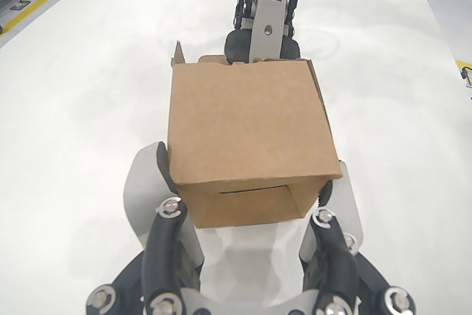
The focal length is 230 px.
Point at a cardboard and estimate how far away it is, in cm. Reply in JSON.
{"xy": [252, 153], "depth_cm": 10.3}
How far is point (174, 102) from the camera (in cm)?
12.1
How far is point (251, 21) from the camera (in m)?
0.165
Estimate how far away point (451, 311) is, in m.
0.151
